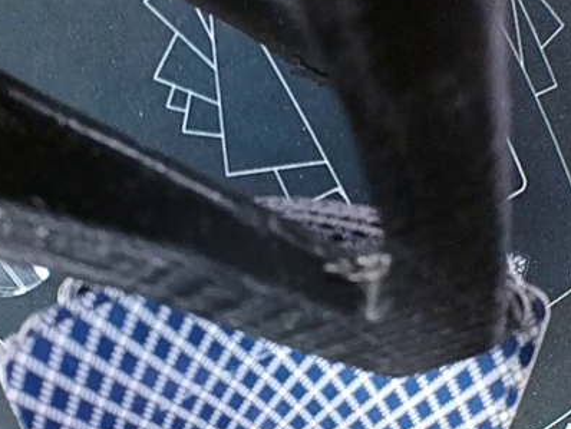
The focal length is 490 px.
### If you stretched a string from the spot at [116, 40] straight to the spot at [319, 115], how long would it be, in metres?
The actual distance between the spot at [116, 40] and the spot at [319, 115] is close to 0.076 metres.

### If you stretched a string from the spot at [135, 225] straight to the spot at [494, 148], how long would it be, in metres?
The actual distance between the spot at [135, 225] and the spot at [494, 148] is close to 0.028 metres.

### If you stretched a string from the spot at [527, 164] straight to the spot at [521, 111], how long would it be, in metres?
The actual distance between the spot at [527, 164] and the spot at [521, 111] is close to 0.020 metres.

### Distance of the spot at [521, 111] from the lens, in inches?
The camera sees the spot at [521, 111] at a depth of 6.6 inches.

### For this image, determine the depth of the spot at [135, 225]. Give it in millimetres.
The spot at [135, 225] has a depth from the camera of 39 millimetres.

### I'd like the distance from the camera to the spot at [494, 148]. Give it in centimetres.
Relative to the camera, the spot at [494, 148] sits at a depth of 3.0 centimetres.

